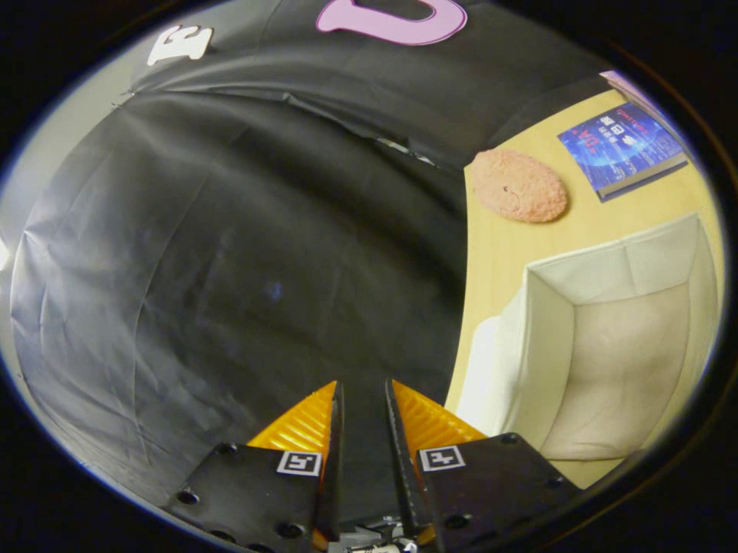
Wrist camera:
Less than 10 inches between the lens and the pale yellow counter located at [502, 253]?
no
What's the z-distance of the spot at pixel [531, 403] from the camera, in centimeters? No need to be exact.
17 centimeters
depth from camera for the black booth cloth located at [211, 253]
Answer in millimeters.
440 millimeters
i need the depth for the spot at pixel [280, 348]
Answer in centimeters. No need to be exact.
46 centimeters
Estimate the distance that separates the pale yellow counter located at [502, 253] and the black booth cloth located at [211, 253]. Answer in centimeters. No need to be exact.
56 centimeters
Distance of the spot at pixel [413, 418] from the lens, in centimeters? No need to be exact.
9 centimeters
